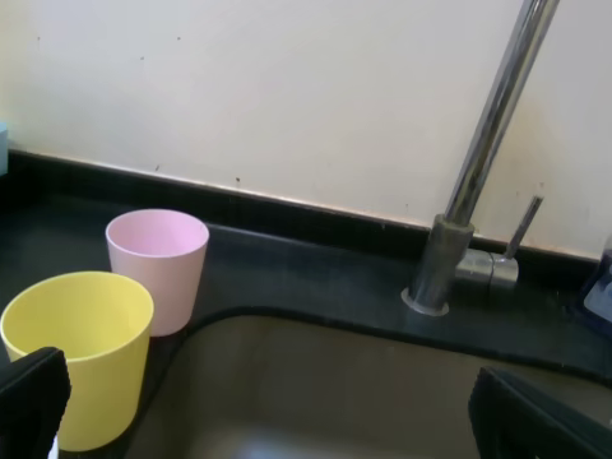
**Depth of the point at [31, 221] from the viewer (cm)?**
43.4

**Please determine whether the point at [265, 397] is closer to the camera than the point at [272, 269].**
Yes

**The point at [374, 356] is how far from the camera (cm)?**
38.7

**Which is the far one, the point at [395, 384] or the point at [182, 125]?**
point at [182, 125]

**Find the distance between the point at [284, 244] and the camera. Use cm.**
49.3

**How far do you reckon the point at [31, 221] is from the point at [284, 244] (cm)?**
28.5

